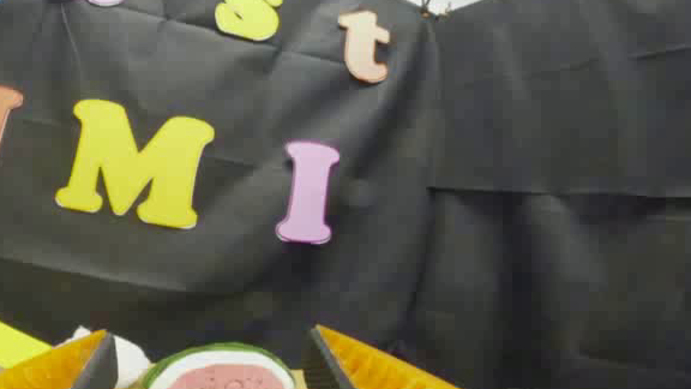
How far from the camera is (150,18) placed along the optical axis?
799 mm

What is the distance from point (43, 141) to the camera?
26.23 inches

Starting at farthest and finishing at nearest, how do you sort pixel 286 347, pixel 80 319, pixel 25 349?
1. pixel 286 347
2. pixel 80 319
3. pixel 25 349

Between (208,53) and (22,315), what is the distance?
874 millimetres

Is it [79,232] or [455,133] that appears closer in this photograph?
[79,232]

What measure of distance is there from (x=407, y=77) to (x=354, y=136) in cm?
30.5

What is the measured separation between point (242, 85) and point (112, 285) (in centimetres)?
63.8

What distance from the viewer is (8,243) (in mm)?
609

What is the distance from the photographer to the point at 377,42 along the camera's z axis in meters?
1.10

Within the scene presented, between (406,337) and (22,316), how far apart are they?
3.457 feet

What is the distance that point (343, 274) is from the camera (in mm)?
1001

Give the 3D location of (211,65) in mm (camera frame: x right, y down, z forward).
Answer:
(-314, -367, 863)

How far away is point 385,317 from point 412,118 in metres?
0.66

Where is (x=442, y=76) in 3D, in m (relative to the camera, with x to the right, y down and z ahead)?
(0.345, -0.428, 1.205)

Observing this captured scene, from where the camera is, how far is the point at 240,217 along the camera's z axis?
877 mm

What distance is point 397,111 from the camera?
1107mm

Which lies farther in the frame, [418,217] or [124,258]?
[418,217]

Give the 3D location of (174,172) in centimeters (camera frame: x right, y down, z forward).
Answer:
(-38.4, -5.7, 81.4)

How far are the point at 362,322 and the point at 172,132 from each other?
29.86 inches

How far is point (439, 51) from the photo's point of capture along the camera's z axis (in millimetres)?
1213

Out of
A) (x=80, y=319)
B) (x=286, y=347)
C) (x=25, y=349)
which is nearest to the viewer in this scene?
(x=25, y=349)

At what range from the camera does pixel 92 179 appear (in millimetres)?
722

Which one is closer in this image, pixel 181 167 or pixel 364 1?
pixel 181 167
